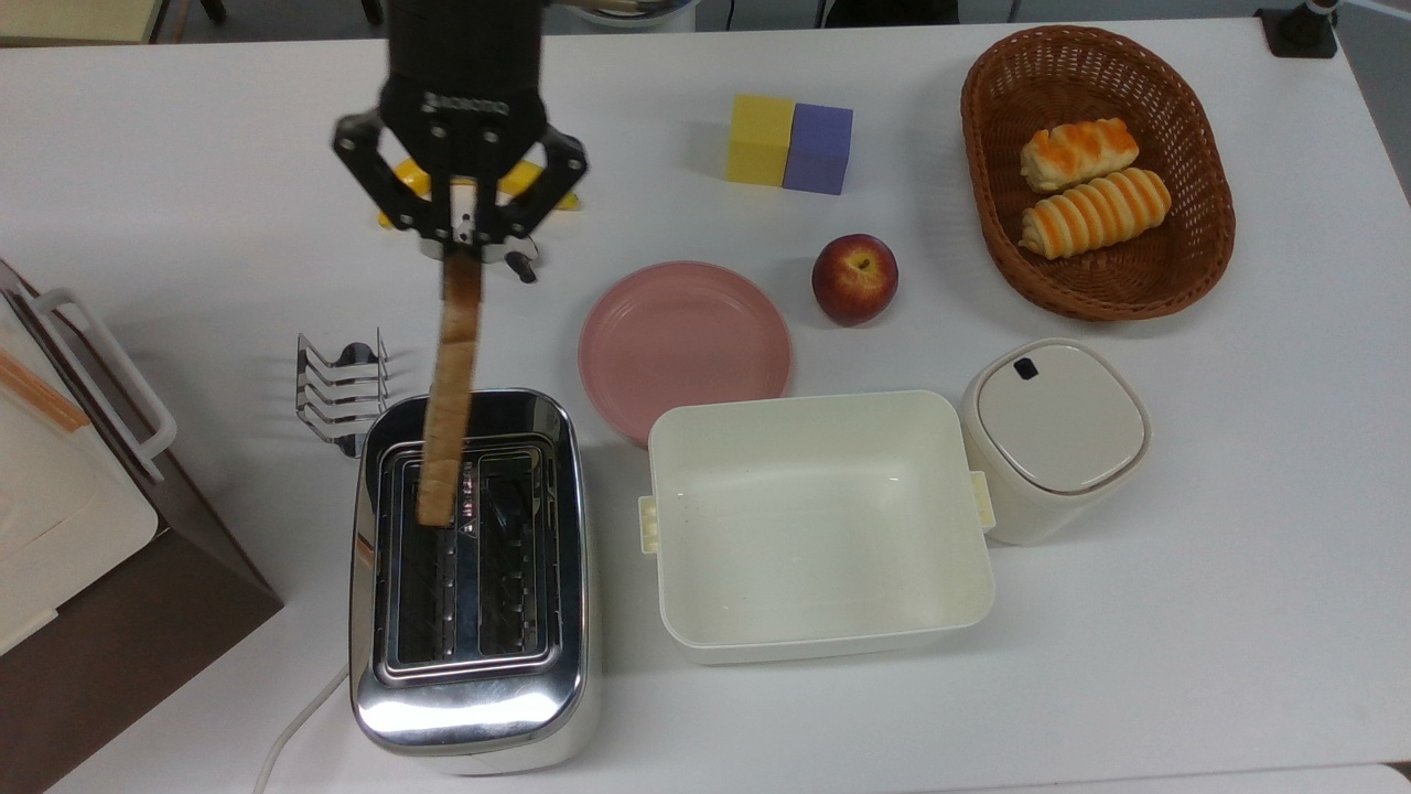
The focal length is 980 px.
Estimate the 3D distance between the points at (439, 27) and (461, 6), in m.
0.014
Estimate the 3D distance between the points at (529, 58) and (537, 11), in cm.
2.2
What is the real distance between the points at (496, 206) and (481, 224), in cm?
1.4
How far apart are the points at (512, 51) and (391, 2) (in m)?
0.058
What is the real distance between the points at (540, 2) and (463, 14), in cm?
4.1
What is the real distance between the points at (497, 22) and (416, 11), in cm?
3.6
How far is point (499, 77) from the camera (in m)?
0.464
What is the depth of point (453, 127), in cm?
49.6
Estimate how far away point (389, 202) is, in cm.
51.2
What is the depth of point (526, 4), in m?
0.455
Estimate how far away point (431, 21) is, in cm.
44.5
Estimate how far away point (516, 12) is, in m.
0.452
